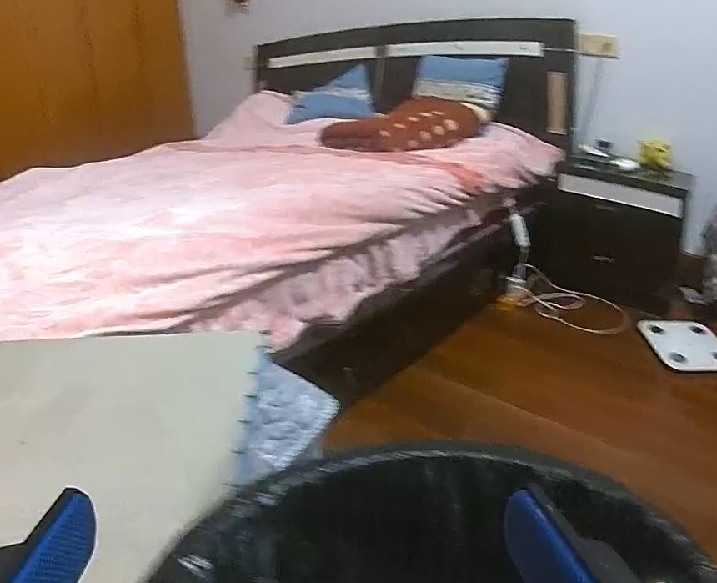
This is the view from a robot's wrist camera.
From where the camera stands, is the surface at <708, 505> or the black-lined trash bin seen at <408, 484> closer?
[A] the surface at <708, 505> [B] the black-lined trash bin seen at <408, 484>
[B] the black-lined trash bin seen at <408, 484>
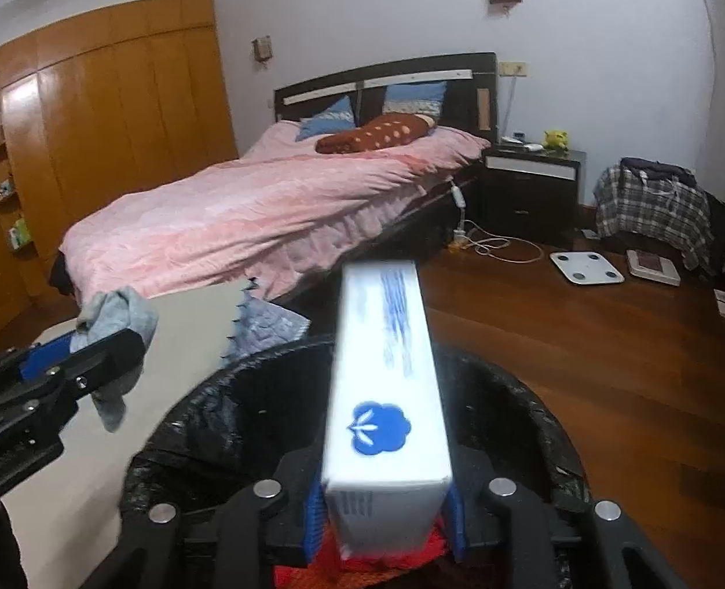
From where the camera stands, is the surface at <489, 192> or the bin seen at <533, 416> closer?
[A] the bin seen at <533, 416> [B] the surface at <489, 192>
[A] the bin seen at <533, 416>
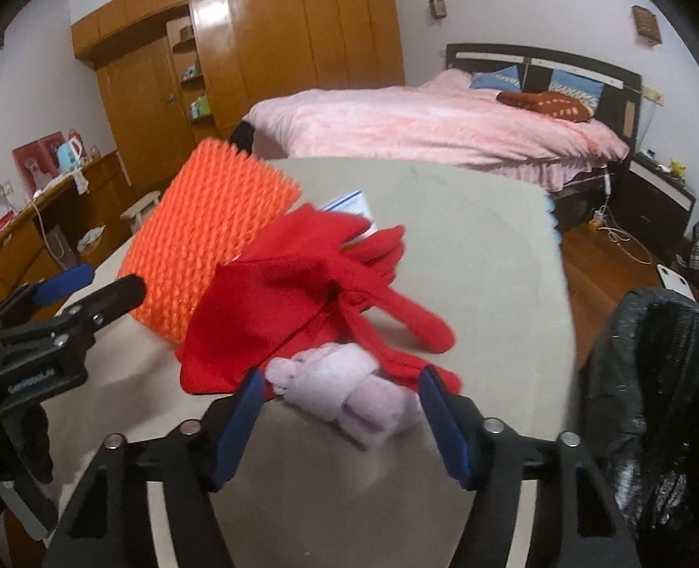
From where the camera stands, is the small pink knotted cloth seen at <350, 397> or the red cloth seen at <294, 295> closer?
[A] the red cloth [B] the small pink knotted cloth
[B] the small pink knotted cloth
